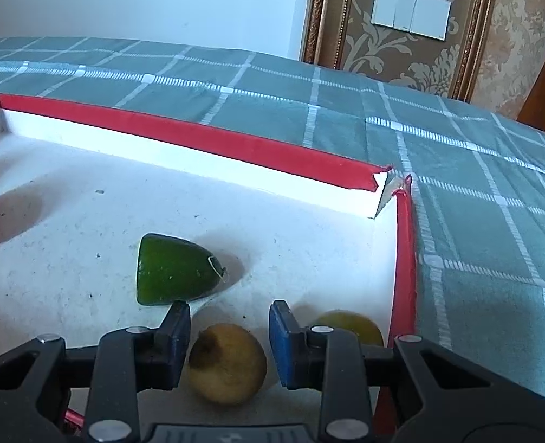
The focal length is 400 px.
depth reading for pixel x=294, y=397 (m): 0.149
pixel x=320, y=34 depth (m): 0.699
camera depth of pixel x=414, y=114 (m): 0.438
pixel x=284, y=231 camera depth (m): 0.229
